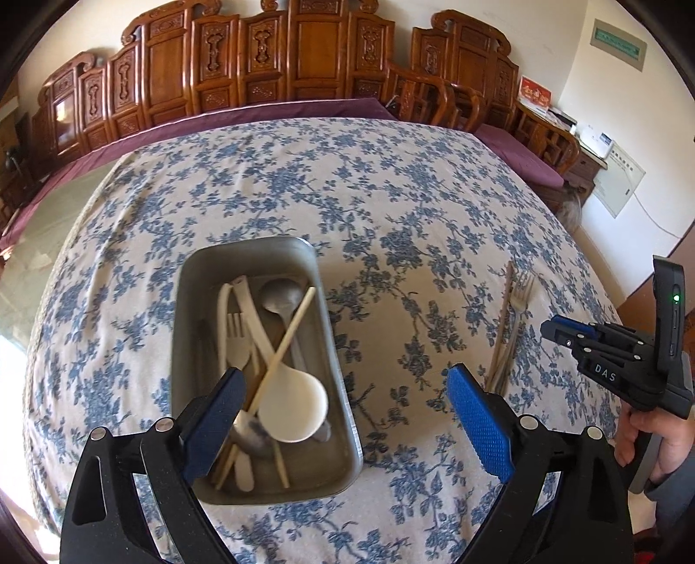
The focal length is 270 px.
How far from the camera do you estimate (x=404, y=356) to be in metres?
0.239

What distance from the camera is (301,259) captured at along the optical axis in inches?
9.78

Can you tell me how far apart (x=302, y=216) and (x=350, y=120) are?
1.309ft

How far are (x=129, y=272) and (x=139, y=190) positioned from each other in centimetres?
20.2

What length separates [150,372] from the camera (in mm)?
196

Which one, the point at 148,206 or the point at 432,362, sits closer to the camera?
the point at 432,362

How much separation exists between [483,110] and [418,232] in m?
0.695

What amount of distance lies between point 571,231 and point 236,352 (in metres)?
1.993

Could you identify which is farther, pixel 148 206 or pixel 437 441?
pixel 148 206

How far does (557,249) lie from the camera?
373 millimetres

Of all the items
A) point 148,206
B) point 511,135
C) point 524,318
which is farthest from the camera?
point 511,135

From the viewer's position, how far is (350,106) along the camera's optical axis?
906mm

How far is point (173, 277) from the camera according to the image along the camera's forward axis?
25.8 cm

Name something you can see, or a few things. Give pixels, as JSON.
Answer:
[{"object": "metal tray", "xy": [348, 434]}]

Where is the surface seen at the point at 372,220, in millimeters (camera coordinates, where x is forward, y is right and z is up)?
(338, 32, 98)

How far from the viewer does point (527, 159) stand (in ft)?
2.826

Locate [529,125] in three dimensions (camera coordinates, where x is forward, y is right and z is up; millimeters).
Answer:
(1001, 1020, 952)

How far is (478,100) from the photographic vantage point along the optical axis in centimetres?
61.6
